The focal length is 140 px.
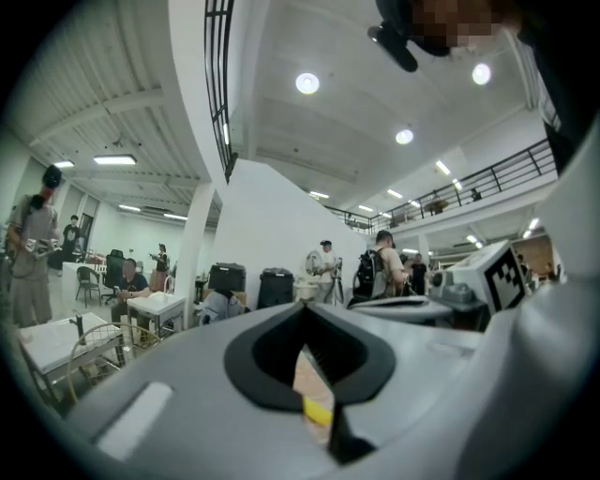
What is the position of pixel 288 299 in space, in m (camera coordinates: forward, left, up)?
(2.237, 0.200, -1.111)

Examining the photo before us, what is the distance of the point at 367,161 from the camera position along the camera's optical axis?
568.4 centimetres

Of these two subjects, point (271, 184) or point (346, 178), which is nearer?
point (271, 184)

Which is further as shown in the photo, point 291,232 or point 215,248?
point 291,232

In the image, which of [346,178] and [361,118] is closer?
[361,118]

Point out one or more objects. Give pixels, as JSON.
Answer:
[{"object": "yellow corn", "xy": [317, 411]}]

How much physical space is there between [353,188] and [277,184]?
589.3cm

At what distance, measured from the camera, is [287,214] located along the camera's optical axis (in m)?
3.363

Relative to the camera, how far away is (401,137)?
3.174 m

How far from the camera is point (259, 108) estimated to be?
3.599 m

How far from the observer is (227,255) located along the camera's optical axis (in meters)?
2.687

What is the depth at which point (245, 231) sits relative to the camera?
2927 millimetres

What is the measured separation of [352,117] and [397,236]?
4.655m

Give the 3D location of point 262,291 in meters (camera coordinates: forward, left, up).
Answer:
(2.204, 0.634, -0.958)

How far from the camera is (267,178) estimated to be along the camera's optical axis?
3.389 meters

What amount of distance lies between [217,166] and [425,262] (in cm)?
586.5

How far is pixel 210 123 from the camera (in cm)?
135.1

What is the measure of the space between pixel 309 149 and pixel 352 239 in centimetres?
433.3
